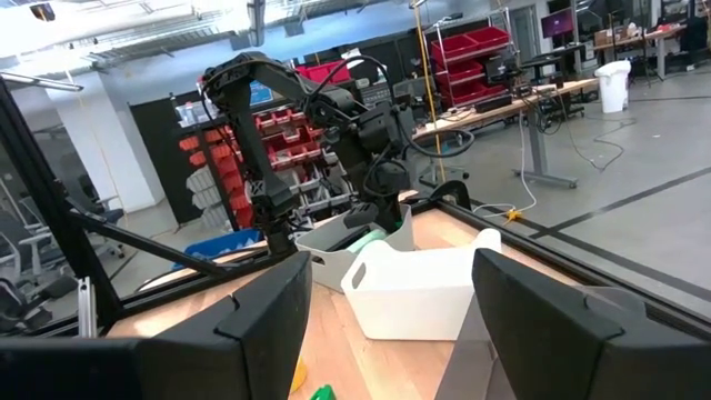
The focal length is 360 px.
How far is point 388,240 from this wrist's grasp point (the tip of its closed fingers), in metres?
0.497

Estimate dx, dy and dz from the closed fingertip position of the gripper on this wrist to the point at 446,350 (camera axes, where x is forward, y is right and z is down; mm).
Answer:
(305, 91, 152)

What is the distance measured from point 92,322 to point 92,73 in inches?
214.91

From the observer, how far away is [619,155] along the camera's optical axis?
126.53 inches

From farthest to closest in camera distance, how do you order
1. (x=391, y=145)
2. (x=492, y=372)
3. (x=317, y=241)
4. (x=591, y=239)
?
1. (x=591, y=239)
2. (x=317, y=241)
3. (x=391, y=145)
4. (x=492, y=372)

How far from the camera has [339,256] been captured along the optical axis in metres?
0.560

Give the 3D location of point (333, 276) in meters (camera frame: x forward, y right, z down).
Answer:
(0.592, -0.039, 0.121)

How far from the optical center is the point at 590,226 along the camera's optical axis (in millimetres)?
2237

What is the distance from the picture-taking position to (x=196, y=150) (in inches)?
112.90

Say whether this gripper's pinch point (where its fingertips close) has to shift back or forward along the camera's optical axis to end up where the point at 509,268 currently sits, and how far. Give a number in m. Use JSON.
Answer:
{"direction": "back", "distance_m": 0.020}

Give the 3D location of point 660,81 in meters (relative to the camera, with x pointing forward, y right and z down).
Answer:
(5.241, 4.446, -1.775)

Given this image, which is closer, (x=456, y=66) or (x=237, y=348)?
(x=237, y=348)

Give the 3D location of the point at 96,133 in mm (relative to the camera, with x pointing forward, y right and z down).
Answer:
(4859, -3563, -934)

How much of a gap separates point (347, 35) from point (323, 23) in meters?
0.346

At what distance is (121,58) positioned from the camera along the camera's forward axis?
4841 millimetres

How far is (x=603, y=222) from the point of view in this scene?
223.5 centimetres

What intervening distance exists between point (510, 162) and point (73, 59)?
5584 mm

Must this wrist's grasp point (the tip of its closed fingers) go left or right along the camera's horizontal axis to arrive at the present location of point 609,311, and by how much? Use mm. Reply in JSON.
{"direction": "right", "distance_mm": 36}

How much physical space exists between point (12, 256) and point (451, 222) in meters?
4.228

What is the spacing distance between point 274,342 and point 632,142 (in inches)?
169.67

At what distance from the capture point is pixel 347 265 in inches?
22.15

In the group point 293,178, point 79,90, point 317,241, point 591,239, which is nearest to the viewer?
point 317,241

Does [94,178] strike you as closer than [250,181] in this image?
No

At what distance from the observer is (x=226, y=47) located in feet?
16.759

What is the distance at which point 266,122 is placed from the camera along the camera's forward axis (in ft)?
8.010

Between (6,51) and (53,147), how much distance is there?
1.141m

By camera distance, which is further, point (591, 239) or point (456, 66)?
point (456, 66)
